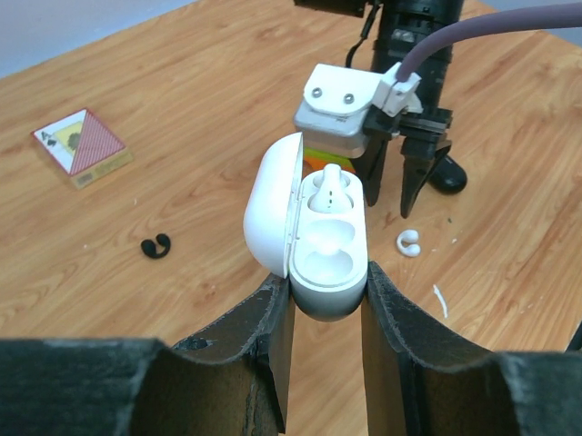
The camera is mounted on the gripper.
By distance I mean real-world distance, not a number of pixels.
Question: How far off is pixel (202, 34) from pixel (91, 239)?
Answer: 37.0cm

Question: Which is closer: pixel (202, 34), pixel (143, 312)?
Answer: pixel (143, 312)

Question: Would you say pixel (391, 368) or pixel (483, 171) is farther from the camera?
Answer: pixel (483, 171)

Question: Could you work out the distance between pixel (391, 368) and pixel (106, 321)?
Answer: 34.0cm

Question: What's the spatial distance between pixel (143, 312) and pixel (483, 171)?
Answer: 39.4cm

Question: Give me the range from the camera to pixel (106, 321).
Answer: 35.7cm

